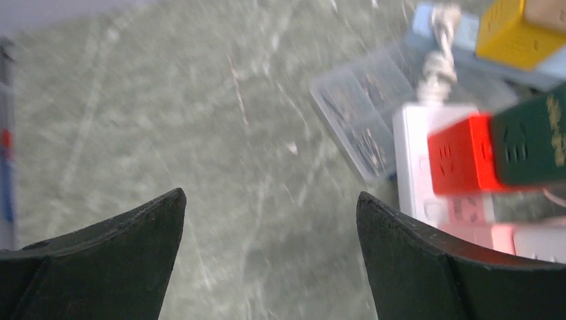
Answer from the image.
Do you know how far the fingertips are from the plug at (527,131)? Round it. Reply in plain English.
The fingertips are 0.17 m from the plug at (527,131).
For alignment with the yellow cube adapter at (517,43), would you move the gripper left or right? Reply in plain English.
For the yellow cube adapter at (517,43), it's right.
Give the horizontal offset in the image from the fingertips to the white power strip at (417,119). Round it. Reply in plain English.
Around 0.13 m to the right.
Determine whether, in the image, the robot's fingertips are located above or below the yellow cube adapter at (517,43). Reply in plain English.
The robot's fingertips appear below the yellow cube adapter at (517,43) in the image.
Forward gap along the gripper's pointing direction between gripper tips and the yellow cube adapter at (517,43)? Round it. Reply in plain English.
Around 0.18 m to go.
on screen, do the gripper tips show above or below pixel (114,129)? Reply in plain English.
The gripper tips appear below pixel (114,129) in the camera image.
